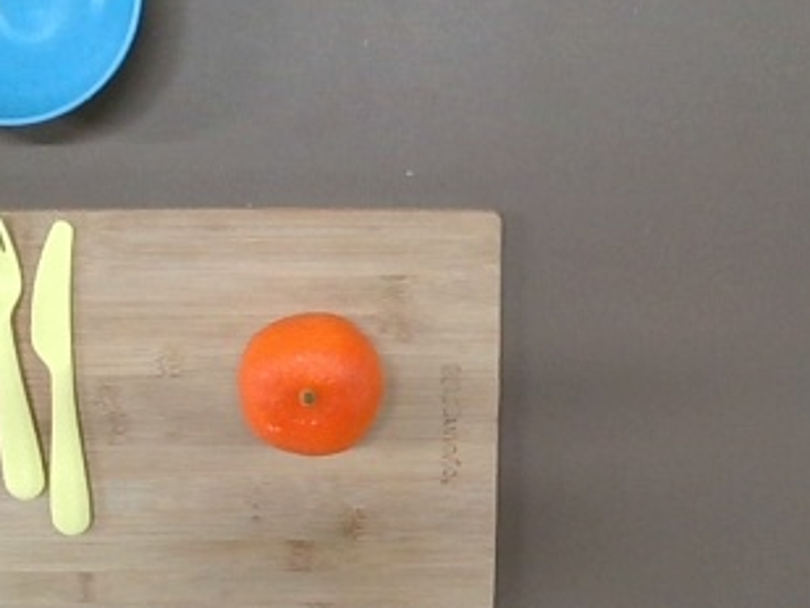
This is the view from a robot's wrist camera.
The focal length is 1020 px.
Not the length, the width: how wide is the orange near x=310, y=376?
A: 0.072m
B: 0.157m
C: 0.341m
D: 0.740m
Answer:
A: 0.072m
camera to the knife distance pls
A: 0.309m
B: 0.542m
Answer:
B: 0.542m
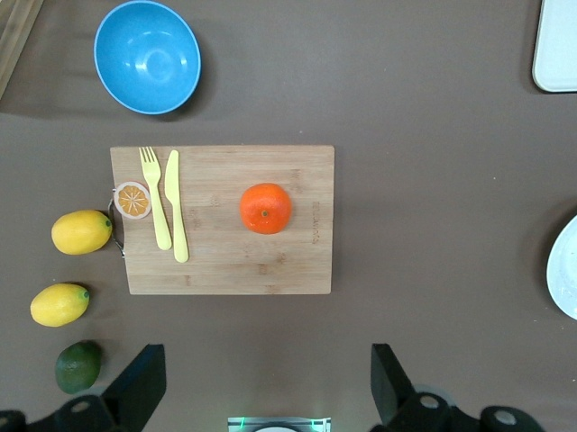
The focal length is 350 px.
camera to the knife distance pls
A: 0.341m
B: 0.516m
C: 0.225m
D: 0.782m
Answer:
B: 0.516m
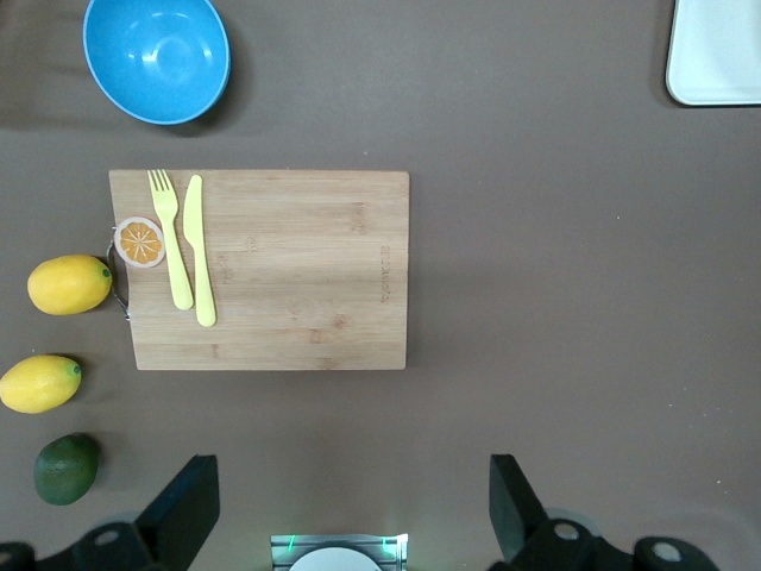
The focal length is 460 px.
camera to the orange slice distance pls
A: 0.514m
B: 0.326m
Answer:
A: 0.514m
